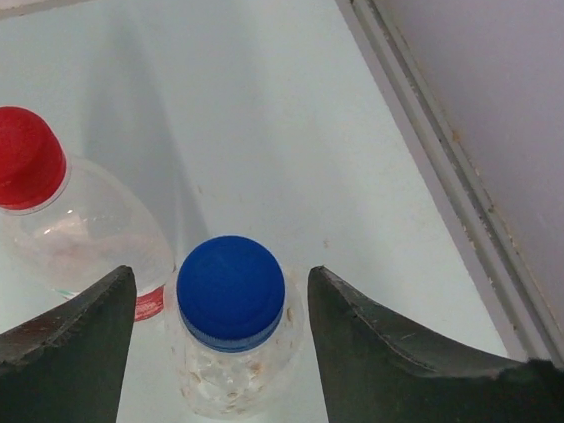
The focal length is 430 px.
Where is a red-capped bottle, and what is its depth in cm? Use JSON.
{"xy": [11, 157], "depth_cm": 13.3}
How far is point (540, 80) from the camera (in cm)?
32.8
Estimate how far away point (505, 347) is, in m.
0.332
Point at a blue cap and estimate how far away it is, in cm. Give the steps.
Position in the image: (229, 282)
Endpoints: (230, 236), (230, 351)
Size in pixels = 351 - 236 = 115 px
Physical size ≈ 3.2 cm
Depth = focal length · physical size / size in pixels = 430 · 3.2 / 115 = 12.0 cm
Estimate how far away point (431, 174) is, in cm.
38.8
